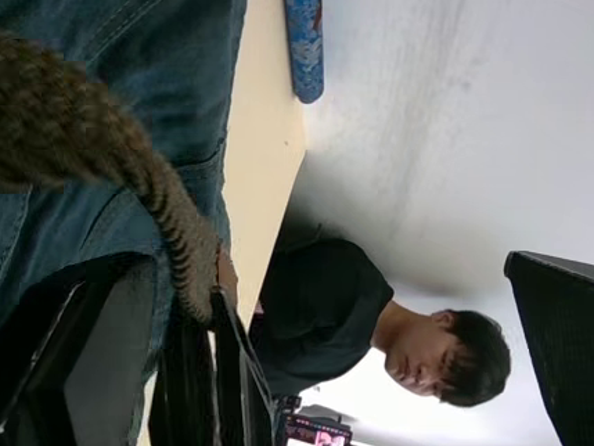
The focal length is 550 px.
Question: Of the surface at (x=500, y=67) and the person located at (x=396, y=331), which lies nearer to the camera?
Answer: the surface at (x=500, y=67)

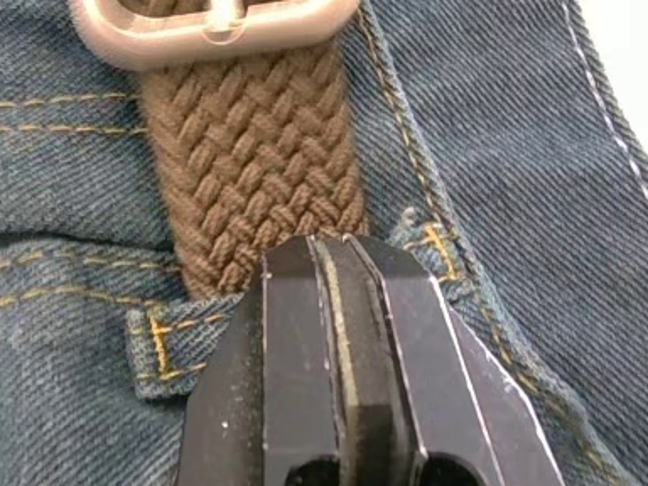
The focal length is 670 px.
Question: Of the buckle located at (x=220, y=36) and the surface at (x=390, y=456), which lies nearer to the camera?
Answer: the surface at (x=390, y=456)

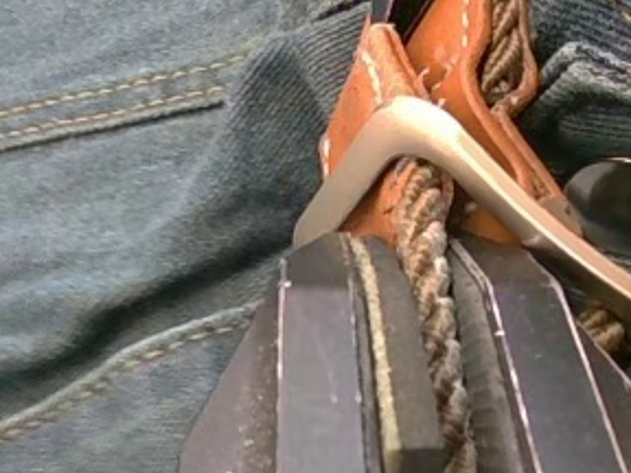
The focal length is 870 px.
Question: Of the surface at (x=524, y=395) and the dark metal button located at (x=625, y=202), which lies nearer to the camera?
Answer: the surface at (x=524, y=395)

